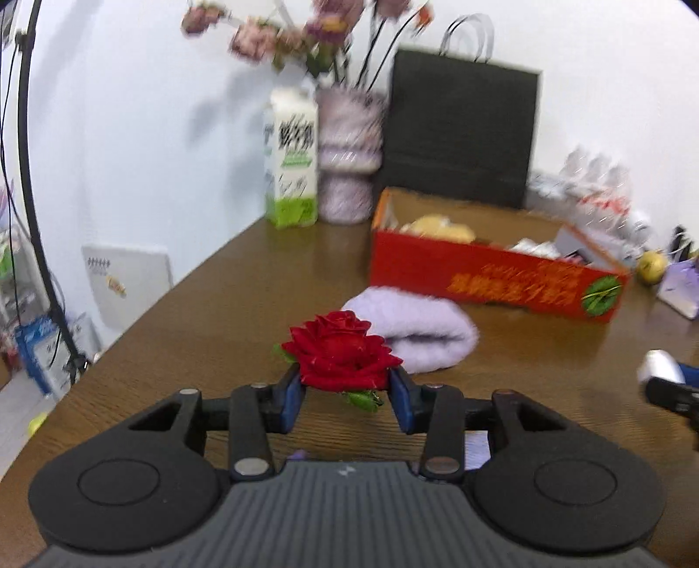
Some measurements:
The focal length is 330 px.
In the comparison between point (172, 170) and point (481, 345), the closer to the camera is point (481, 345).
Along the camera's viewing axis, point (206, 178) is 27.1 inches out.
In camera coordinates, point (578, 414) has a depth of 7.9 inches.
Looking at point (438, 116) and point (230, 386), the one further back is point (438, 116).
